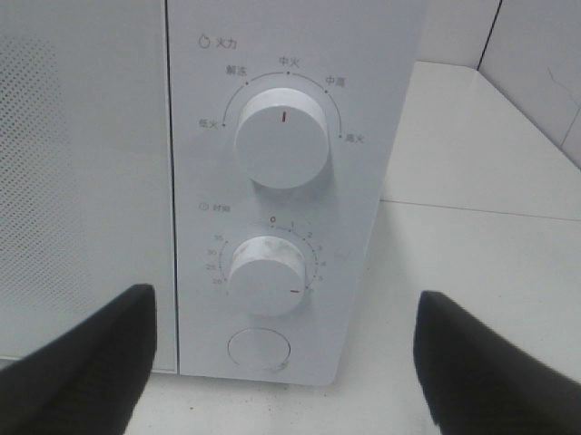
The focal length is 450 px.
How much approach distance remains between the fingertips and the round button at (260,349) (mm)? Approx. 107 mm.
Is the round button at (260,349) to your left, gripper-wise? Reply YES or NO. YES.
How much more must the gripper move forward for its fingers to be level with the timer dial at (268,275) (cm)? Approx. 8 cm.
